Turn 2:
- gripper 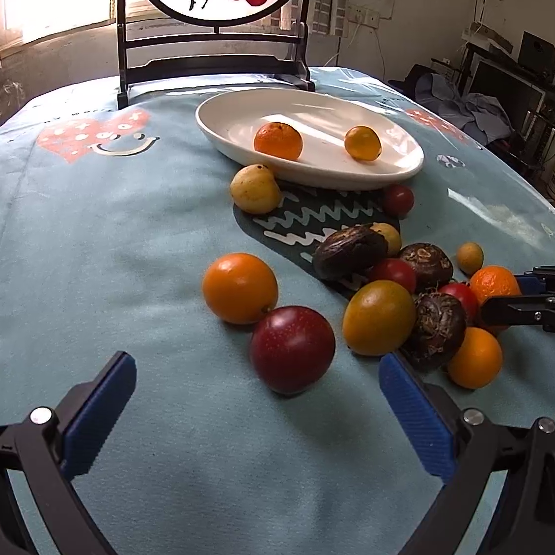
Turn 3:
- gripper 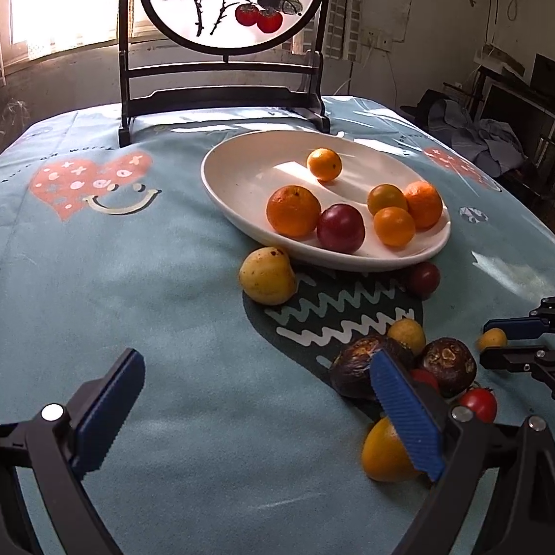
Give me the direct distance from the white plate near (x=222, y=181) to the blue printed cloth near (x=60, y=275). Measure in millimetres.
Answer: 175
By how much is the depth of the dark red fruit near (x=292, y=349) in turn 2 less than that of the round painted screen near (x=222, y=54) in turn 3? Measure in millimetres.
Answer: 293
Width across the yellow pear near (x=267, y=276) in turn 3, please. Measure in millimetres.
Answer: 35
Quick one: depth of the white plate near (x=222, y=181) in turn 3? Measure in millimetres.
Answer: 290
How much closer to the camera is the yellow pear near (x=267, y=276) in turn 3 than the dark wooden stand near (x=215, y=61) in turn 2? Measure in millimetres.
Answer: 276
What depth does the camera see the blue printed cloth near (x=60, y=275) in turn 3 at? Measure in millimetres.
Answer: 199
